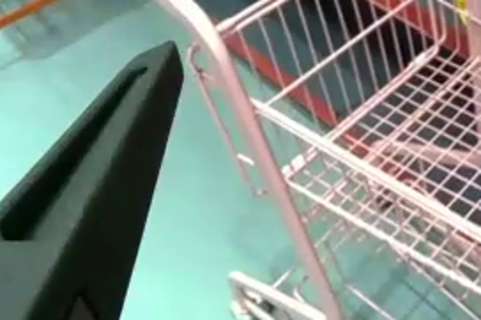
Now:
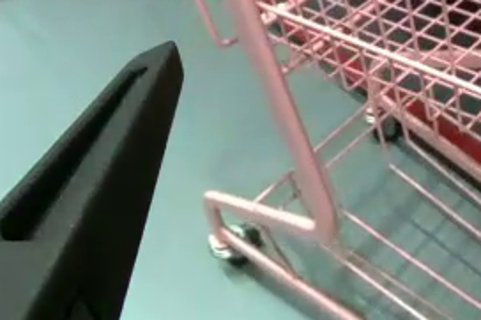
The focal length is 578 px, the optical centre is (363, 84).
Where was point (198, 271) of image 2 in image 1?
out of view
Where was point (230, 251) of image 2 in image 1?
[250, 317]
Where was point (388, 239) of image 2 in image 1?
[380, 307]
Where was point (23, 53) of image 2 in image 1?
[57, 115]
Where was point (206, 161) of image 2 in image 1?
[224, 226]
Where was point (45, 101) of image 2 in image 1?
hidden
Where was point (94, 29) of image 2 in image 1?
hidden
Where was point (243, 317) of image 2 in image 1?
out of view
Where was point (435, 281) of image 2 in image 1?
out of view
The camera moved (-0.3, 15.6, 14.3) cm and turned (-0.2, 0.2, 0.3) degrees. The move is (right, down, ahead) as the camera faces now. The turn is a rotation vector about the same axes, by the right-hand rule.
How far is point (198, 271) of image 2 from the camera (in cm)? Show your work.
In image 1: out of view, so can't triangulate
Depth ≈ 94.2 cm
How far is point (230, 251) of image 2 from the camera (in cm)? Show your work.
In image 1: (250, 317)
Lens distortion: small
With the camera's turn undone = (250, 317) rotated by (0.2, -0.2, -0.3) degrees = (249, 315)
Parallax in y = 315 - 251 = 64 px
Pixels from centre = 315 - 84 = 231 px
Depth = (focal length × move down - pixels from centre × move ahead) / parallax = (578 × 15.6 - 231 × 14.3) / 64 = (9016.8 - 3303.3) / 64 = 5713.5 / 64 = 89.3 cm
